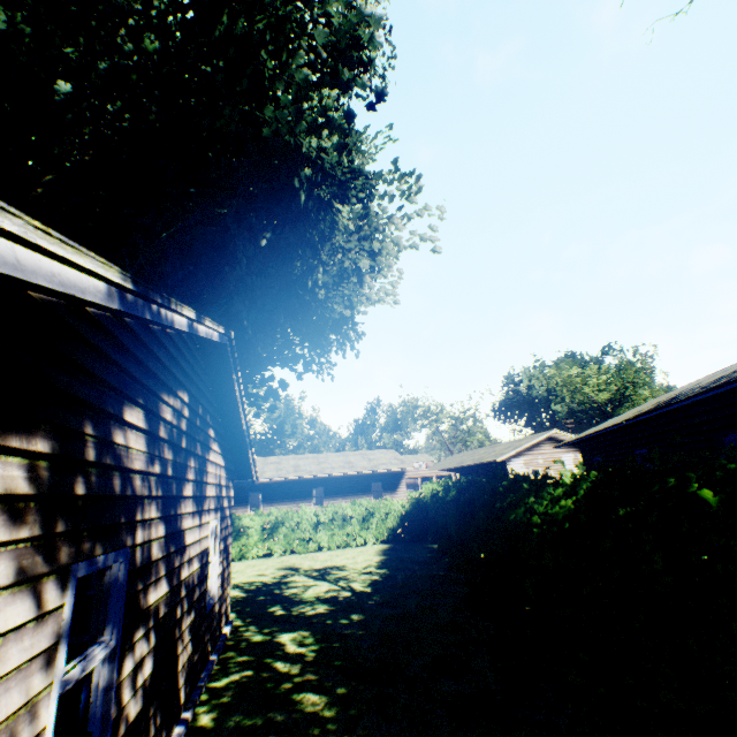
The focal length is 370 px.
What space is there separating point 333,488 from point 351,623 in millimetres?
22718

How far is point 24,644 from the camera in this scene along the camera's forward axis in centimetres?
219

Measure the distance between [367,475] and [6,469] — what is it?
102 feet

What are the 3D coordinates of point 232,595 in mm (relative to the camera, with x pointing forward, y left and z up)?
(12383, 4586, -7643)

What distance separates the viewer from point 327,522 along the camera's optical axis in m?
20.5

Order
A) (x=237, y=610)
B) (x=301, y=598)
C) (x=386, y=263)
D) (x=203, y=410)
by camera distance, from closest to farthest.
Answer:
(x=203, y=410), (x=237, y=610), (x=301, y=598), (x=386, y=263)

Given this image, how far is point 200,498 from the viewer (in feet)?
21.6

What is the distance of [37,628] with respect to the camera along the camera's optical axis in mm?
2301

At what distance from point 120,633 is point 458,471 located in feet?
133

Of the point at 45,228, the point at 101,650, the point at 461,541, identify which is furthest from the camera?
the point at 461,541

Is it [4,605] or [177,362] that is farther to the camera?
[177,362]

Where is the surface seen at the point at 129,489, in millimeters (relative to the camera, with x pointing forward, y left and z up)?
(3654, 2370, -1205)

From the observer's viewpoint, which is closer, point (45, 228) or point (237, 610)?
point (45, 228)

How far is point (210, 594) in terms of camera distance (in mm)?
7758

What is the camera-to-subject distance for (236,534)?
19.6 m

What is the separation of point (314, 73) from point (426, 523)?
68.7 ft

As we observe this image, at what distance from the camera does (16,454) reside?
2150 mm

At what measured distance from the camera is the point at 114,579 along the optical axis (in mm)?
3484

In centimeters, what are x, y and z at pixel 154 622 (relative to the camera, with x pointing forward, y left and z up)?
(427, 247, -294)

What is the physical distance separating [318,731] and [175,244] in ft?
45.3

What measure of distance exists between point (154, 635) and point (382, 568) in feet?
38.7

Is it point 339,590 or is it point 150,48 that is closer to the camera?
point 150,48

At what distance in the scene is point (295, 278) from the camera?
12.0m
